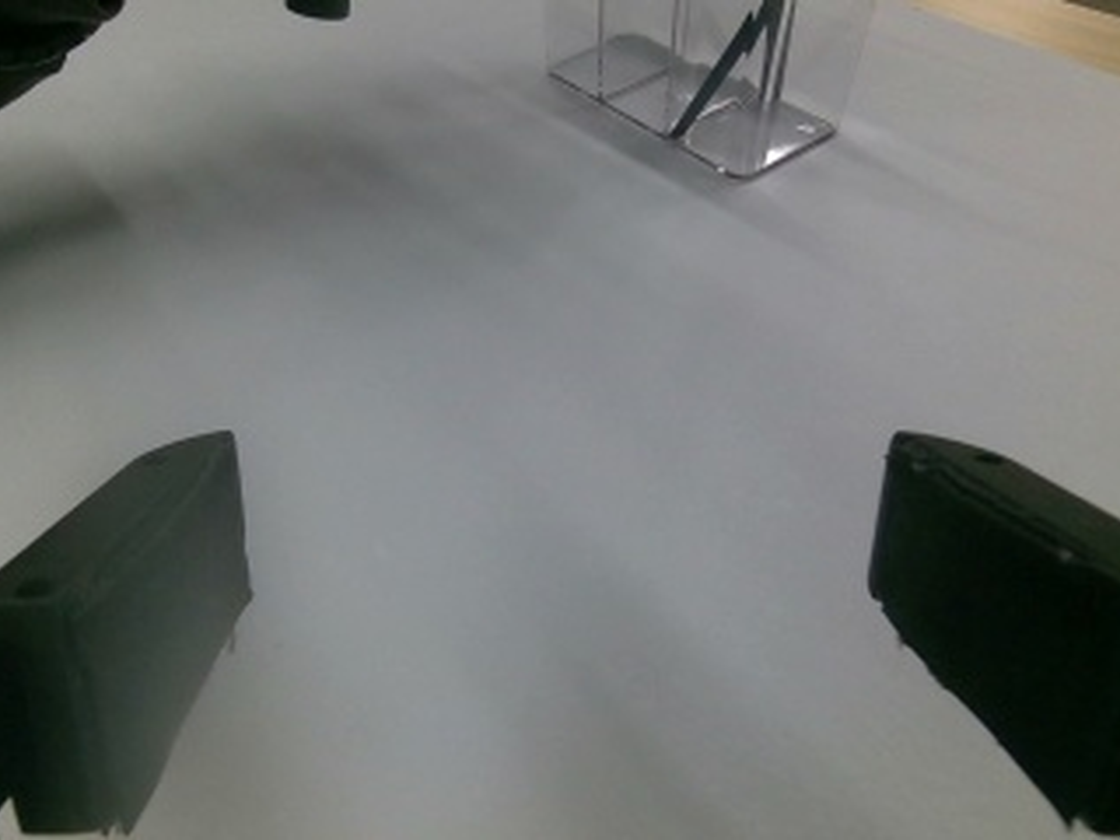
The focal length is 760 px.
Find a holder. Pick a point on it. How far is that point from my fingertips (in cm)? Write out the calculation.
Where the fingertips would meet: at (553, 463), depth ≈ 11.2 cm
Holder: at (722, 71), depth ≈ 26.9 cm
Forward = object depth − fingertip depth = 26.9 − 11.2 = 15.7 cm
Right of the fingertips ≈ 7.3 cm
Down from the fingertips ≈ -13.0 cm
Distance = √(forward² + right² + down²) = √(15.7² + 7.3² + (-13.0)²) = 21.7 cm
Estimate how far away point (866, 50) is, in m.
0.34
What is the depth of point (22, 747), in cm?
6.3
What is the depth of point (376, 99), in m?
0.35
